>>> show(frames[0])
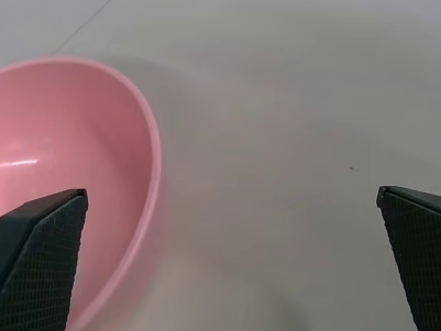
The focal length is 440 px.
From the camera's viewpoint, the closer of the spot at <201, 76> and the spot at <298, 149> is the spot at <298, 149>.
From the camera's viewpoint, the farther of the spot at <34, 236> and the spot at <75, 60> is the spot at <75, 60>.
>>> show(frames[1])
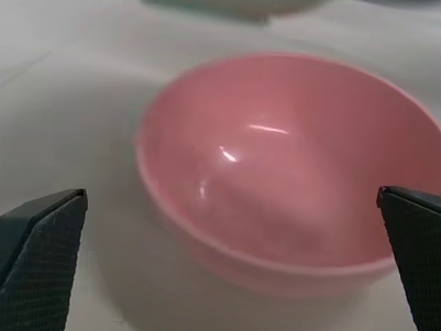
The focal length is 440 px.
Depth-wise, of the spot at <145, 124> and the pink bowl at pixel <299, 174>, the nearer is the spot at <145, 124>.
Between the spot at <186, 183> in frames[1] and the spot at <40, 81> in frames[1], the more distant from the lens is the spot at <40, 81> in frames[1].
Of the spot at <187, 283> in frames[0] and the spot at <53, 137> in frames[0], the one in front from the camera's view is the spot at <187, 283> in frames[0].
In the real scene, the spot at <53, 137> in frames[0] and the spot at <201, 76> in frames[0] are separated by eight centimetres, point to point.
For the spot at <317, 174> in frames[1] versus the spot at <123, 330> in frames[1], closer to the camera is the spot at <123, 330> in frames[1].
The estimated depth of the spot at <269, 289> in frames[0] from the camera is sixteen centimetres.
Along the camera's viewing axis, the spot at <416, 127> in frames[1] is twenty-two centimetres out.
